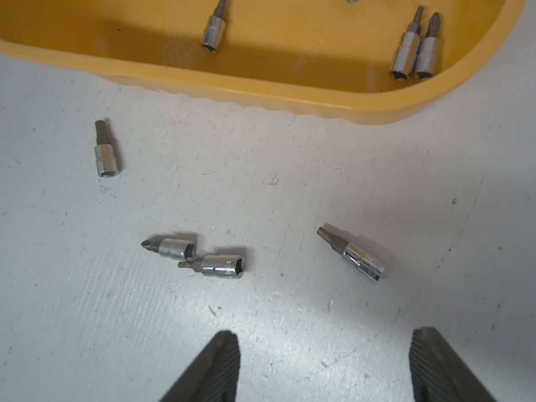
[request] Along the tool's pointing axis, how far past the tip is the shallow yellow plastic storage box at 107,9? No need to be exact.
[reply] ~16 centimetres
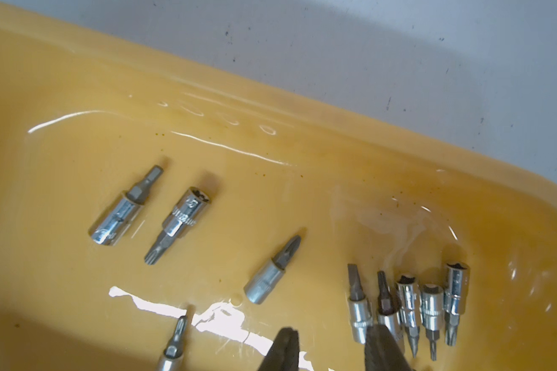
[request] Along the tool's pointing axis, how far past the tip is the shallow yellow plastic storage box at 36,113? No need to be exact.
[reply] ~6 centimetres
